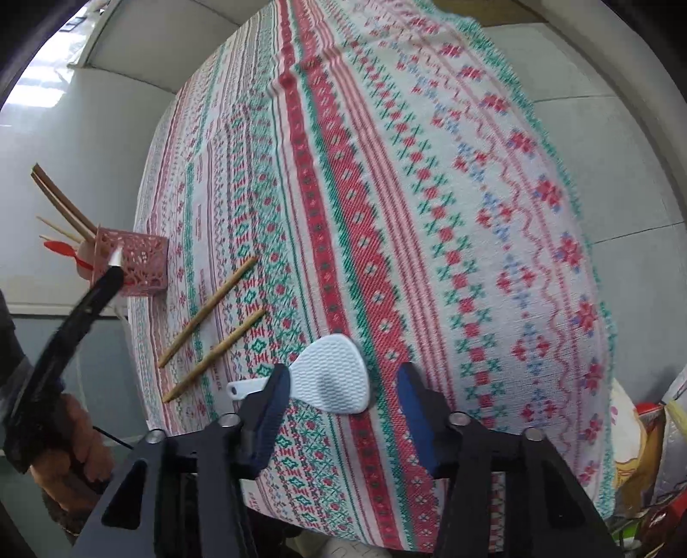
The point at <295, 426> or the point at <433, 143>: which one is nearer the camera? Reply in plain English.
The point at <433, 143> is closest.
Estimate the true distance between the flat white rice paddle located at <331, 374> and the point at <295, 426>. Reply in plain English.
I'd say 5.4 cm.
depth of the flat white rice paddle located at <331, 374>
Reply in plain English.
Around 14.3 cm.
